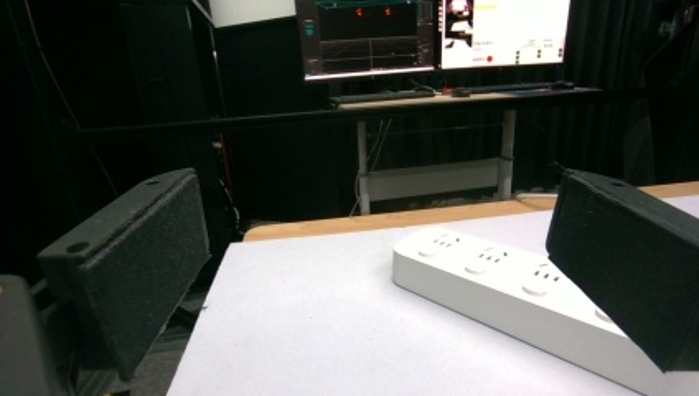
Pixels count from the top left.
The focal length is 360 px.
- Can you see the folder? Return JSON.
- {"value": false}
